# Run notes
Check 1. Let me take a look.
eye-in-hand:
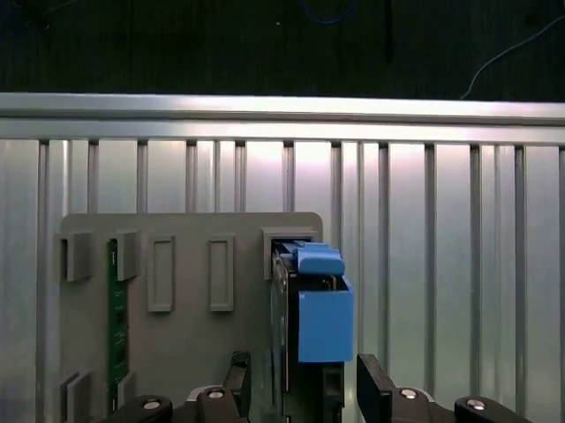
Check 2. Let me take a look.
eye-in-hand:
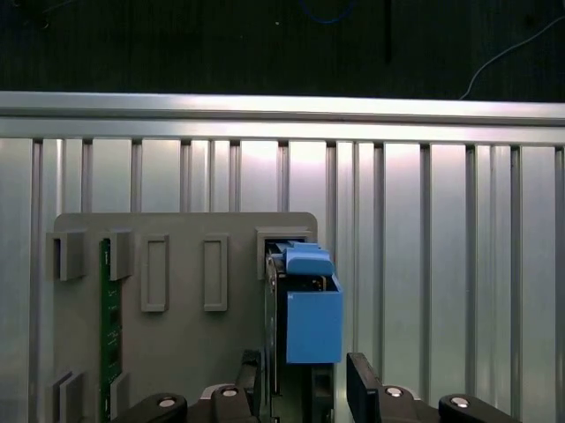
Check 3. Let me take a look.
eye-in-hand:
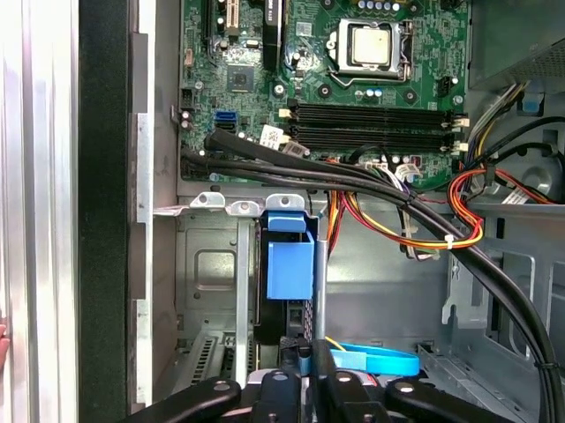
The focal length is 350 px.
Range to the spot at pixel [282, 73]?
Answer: 12 inches.
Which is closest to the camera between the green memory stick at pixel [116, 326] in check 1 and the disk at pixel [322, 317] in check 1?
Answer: The disk.
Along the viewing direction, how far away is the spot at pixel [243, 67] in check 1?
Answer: 43 inches.
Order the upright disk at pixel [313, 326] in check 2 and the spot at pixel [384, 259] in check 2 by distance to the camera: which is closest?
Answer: The upright disk at pixel [313, 326] in check 2.
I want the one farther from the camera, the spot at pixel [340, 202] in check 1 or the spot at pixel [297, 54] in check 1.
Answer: The spot at pixel [297, 54] in check 1.
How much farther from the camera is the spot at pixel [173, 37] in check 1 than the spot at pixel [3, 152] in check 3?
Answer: 31 inches.
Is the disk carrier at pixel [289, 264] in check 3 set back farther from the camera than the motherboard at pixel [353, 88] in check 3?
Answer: No.
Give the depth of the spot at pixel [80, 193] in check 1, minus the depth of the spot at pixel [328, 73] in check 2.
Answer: -33 inches.
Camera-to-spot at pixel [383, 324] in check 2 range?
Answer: 11 inches.
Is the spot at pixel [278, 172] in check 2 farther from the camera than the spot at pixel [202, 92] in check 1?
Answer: No.
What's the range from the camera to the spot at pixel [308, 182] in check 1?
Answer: 11 inches.
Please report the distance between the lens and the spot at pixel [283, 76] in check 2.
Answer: 43 inches.
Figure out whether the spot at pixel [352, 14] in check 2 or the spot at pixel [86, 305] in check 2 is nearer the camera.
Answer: The spot at pixel [86, 305] in check 2.
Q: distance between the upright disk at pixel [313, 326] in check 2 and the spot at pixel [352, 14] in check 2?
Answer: 48 inches.
